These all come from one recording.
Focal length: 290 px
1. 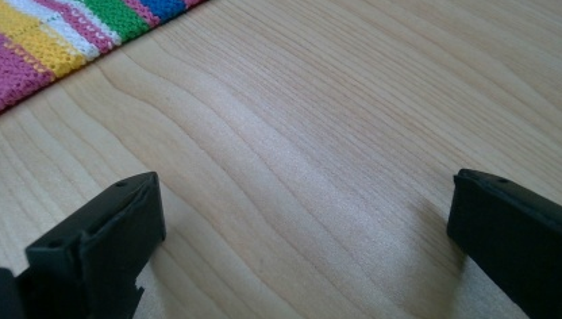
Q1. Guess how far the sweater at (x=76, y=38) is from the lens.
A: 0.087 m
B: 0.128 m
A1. B

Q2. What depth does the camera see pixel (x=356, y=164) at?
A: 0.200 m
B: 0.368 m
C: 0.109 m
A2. C

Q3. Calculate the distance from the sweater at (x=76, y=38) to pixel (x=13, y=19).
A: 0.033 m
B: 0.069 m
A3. A

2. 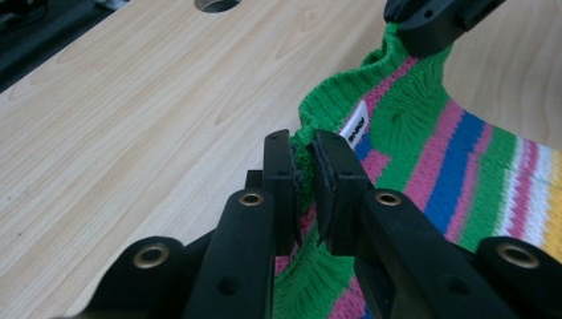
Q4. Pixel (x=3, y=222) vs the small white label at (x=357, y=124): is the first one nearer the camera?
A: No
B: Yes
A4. A

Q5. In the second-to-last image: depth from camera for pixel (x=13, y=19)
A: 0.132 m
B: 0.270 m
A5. A

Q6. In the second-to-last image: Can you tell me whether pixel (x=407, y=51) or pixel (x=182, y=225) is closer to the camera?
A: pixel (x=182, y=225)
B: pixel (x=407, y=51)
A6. A

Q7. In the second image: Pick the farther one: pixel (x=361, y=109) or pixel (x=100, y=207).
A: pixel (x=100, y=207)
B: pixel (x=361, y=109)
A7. A

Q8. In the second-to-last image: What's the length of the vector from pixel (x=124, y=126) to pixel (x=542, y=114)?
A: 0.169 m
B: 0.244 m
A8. A

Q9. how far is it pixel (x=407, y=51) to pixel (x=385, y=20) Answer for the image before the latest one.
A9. 0.022 m

